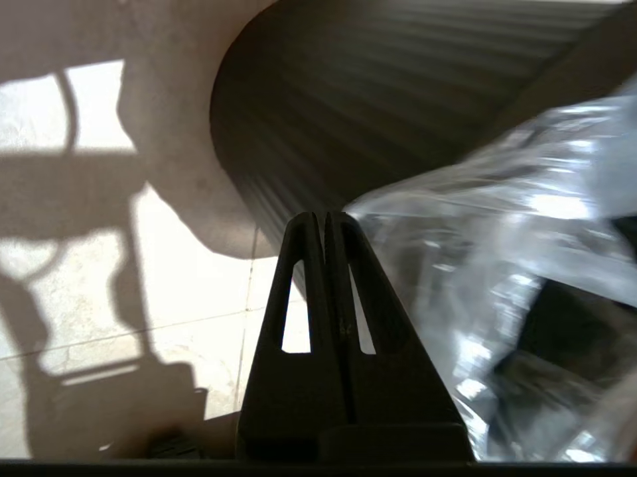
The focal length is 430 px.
Operator: Range to the surface at (x=120, y=36)? Tell me briefly.
Robot: Looks like 29.8 centimeters.
Operator: Tell me if the surface at (x=245, y=298) is farther away than the surface at (x=58, y=236). Write 1 for yes and 0 for no.
Robot: 1
Operator: Need to know the nearer one: the surface at (x=157, y=434) or the surface at (x=68, y=397). Tell me briefly.
Robot: Looks like the surface at (x=68, y=397).
Operator: What's the distance to the surface at (x=68, y=181) from the camera position? Tell me briefly.
Robot: 32.7 centimeters from the camera.
Operator: Give me the range from the camera to the surface at (x=233, y=318). Tell me briefly.
Robot: Maybe 49.4 centimeters.
